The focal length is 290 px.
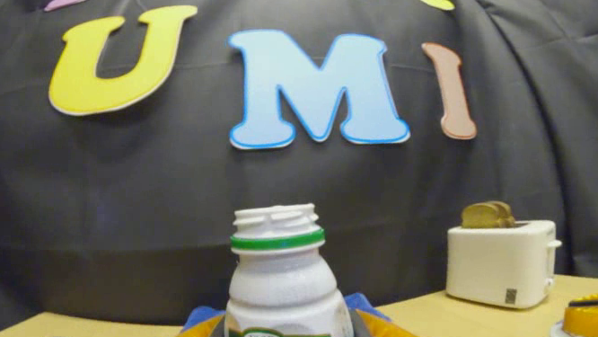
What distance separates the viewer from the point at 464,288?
448 mm

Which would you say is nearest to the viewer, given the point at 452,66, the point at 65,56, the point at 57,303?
the point at 57,303

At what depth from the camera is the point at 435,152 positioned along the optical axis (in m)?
0.60

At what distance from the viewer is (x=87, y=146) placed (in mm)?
433

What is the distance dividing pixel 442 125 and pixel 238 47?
0.50 meters

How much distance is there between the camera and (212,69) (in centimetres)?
52.3

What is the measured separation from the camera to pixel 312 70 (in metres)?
0.56

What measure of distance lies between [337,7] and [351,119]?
0.37m

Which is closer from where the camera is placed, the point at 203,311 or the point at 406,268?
the point at 203,311

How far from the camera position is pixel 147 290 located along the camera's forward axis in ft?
1.37

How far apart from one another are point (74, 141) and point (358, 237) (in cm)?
59.5

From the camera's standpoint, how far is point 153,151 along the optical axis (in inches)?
18.30

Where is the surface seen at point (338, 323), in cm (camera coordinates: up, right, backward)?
(-7.1, 1.7, -10.0)

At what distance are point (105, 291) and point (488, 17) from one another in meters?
1.58

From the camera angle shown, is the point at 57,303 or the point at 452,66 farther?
the point at 452,66

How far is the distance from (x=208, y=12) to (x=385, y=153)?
53.6 centimetres

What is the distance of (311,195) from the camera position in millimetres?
516

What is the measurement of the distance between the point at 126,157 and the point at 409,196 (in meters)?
0.56

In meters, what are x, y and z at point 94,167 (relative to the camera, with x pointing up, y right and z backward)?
(0.010, -0.373, -0.430)

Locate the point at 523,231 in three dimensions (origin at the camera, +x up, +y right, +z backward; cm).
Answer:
(-10.6, 36.9, -35.3)

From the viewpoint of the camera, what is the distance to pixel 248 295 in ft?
0.32

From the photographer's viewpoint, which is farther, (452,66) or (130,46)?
(452,66)

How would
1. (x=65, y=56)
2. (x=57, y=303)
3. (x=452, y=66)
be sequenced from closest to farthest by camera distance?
(x=57, y=303), (x=65, y=56), (x=452, y=66)
